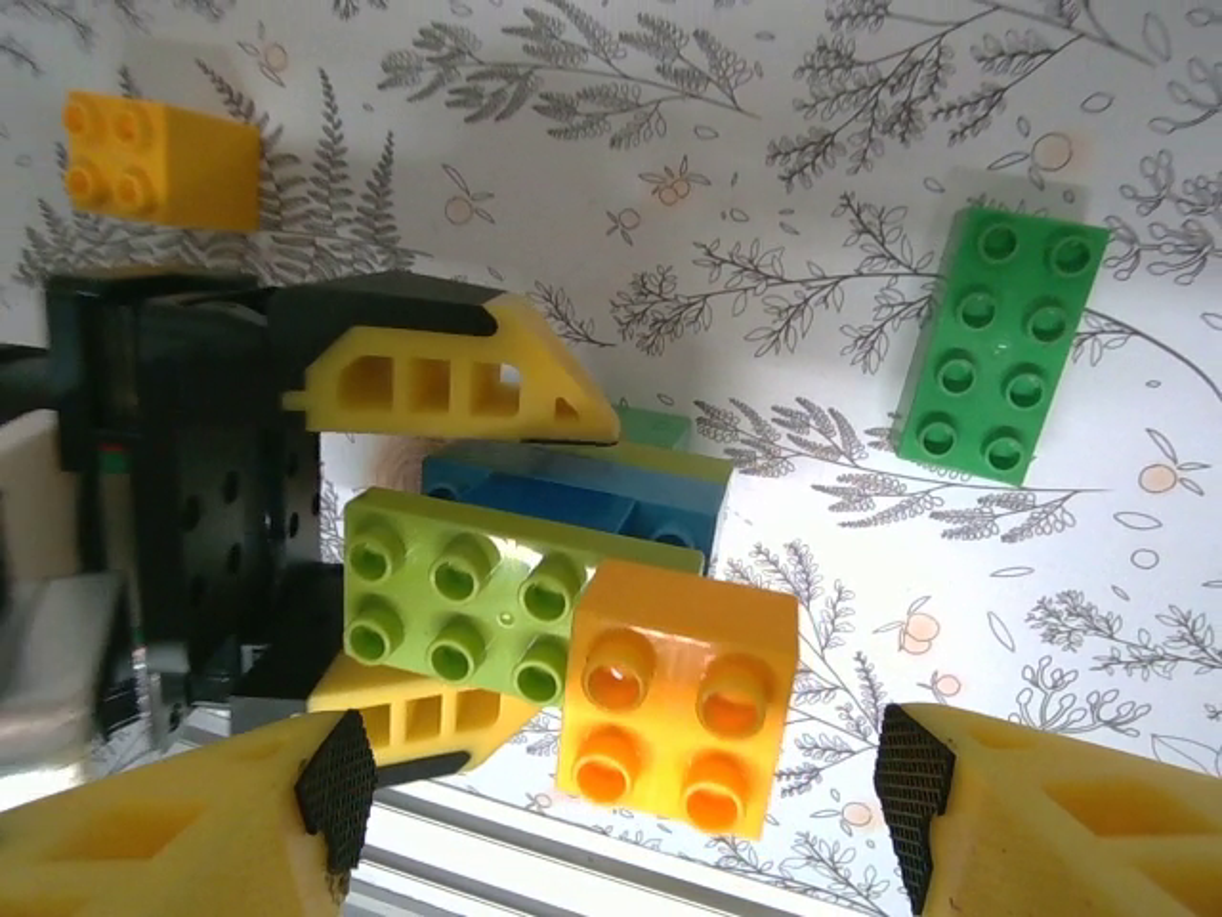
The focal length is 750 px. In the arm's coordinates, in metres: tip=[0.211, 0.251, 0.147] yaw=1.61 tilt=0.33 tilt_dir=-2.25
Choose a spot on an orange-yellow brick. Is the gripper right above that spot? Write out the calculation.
Orange-yellow brick: pixel (680, 658)
Going straight down, the gripper lands at: (645, 694)
Offset right in the image ≈ 0.005 m
Offset up in the image ≈ 0.006 m
Image right, in the arm's axes = (cos(yaw), sin(yaw)) = (cos(1.61), sin(1.61)) = (-0.039, 0.999)
Image up, in the arm's axes = (-sin(yaw), cos(yaw)) = (-0.999, -0.039)
Move = offset right × image right + offset up × image up = 0.005 × (-0.039, 0.999) + 0.006 × (-0.999, -0.039) = (-0.006, 0.005) m
Target = tip + move = (0.211, 0.251) + (-0.006, 0.005) = (0.205, 0.256) m
Distance to move = √((-0.006)² + 0.005²) = 0.008 m
Lined up (within 0.02 m)? 0.008 < 0.02, so yes
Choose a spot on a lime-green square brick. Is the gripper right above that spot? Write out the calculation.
Lime-green square brick: pixel (461, 593)
Going straight down, the gripper lands at: (645, 694)
Offset right in the image ≈ -0.036 m
Offset up in the image ≈ 0.004 m
Image right, in the arm's axes = (cos(yaw), sin(yaw)) = (cos(1.61), sin(1.61)) = (-0.039, 0.999)
Image up, in the arm's axes = (-sin(yaw), cos(yaw)) = (-0.999, -0.039)
Move = offset right × image right + offset up × image up = -0.036 × (-0.039, 0.999) + 0.004 × (-0.999, -0.039) = (-0.003, -0.036) m
Target = tip + move = (0.211, 0.251) + (-0.003, -0.036) = (0.208, 0.215) m
Distance to move = √((-0.003)² + (-0.036)²) = 0.036 m
Lined up (within 0.02 m)? 0.036 ≥ 0.02, so no
